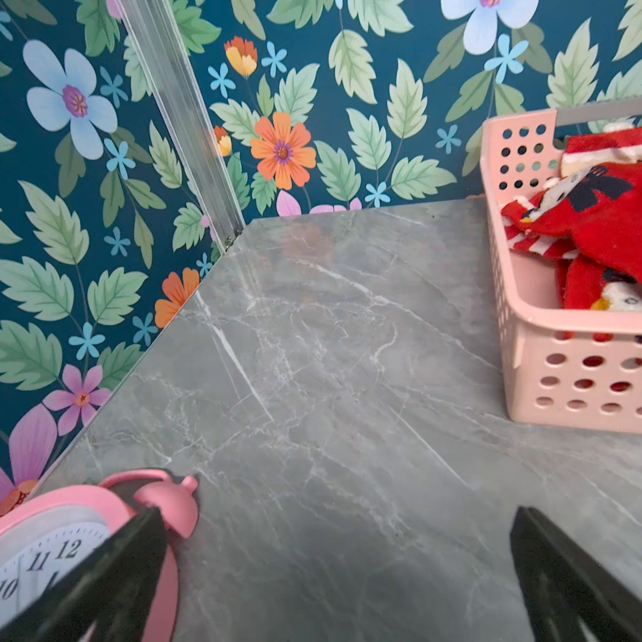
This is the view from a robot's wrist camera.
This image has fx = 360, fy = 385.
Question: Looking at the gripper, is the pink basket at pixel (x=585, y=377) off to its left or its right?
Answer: The answer is right.

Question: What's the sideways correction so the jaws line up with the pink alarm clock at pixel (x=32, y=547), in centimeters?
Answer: Close to 14.9cm left.

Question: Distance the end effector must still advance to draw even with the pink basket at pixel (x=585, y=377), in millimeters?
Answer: 77mm or so.

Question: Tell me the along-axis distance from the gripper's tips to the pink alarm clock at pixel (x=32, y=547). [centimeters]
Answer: 4.5cm or so.

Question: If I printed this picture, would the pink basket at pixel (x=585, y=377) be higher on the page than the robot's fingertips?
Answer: Yes.

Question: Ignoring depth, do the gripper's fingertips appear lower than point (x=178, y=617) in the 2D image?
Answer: No.

